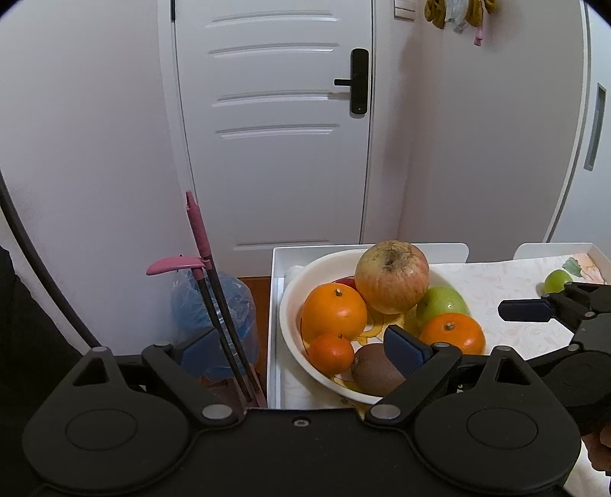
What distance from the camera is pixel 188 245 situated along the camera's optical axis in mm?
1257

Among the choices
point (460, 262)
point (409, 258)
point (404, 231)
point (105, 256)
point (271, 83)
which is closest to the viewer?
point (409, 258)

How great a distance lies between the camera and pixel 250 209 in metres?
1.244

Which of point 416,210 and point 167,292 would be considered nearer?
point 167,292

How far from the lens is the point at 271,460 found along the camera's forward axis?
46 mm

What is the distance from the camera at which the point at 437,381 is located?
2.82 inches

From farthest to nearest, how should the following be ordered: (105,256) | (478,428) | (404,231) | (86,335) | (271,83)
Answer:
(404,231)
(271,83)
(105,256)
(86,335)
(478,428)

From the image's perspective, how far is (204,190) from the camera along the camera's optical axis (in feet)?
3.833

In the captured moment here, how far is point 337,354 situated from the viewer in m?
0.211

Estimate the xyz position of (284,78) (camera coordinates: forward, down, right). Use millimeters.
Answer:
(907, -702, -66)

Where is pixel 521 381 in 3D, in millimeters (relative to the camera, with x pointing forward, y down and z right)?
(66, 38, 71)

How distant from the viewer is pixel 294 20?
0.760 m

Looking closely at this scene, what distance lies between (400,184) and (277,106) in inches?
24.94

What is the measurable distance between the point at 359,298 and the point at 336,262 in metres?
0.084

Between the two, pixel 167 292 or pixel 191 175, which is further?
pixel 191 175

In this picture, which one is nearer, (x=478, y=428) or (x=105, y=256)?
(x=478, y=428)

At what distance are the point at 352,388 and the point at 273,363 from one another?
69mm

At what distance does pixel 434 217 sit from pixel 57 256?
3.764ft

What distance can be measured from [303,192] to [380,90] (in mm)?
550

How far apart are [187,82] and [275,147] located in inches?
18.01

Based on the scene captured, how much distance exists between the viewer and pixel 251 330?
87.8 cm

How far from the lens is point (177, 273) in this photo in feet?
3.432

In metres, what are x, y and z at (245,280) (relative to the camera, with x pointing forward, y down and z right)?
(1.479, 0.083, -0.295)
